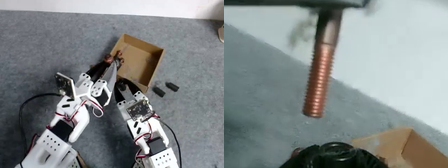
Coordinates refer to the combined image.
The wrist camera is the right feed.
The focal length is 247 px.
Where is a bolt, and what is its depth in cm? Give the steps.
Pixel: (319, 66)
Edge pixels: (313, 116), (331, 11)
Apparent span = sqrt((331 - 313)^2 + (116 - 11)^2) = 107 px
True span ≈ 4.6 cm
Depth = focal length * true span / apparent span = 247 * 4.6 / 107 = 10.6 cm
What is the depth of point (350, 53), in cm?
51.9
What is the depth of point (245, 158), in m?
0.278
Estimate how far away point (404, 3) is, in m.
0.451
